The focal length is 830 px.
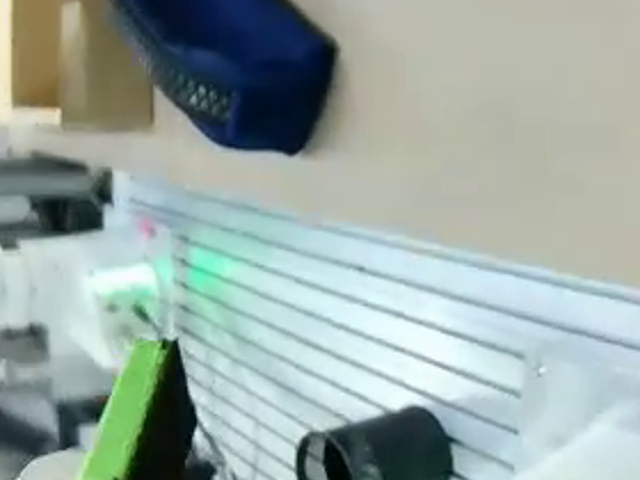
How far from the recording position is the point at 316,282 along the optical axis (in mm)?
808

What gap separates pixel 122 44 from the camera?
27.68 inches

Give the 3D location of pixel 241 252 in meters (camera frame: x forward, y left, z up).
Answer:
(0.920, 0.087, -0.015)

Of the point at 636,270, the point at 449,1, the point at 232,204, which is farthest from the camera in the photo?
the point at 232,204

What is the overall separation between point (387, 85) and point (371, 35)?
0.032 m

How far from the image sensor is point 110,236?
3.624ft

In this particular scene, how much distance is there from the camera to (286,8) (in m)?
0.529

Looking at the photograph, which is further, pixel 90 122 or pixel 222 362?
pixel 222 362

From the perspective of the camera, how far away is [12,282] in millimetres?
995

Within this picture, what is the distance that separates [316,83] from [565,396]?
0.879 feet

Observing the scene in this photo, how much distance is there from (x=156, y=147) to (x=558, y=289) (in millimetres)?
374

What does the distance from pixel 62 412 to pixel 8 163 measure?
86.3 centimetres

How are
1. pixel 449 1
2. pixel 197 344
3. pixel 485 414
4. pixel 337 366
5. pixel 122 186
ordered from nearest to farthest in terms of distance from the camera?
1. pixel 449 1
2. pixel 485 414
3. pixel 337 366
4. pixel 197 344
5. pixel 122 186

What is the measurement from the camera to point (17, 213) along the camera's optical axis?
3.031m

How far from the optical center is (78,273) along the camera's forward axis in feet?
3.414

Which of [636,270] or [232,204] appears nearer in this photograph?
[636,270]

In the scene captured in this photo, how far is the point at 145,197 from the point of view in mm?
1117

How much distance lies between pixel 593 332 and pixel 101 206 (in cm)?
263.3

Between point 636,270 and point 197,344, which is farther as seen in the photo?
point 197,344

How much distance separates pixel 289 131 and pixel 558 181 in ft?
0.639

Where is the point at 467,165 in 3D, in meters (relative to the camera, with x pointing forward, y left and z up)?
(0.415, -0.074, 0.037)

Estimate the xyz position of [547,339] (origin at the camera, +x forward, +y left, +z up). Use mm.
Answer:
(566, -158, -72)

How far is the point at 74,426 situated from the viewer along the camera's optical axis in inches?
97.34
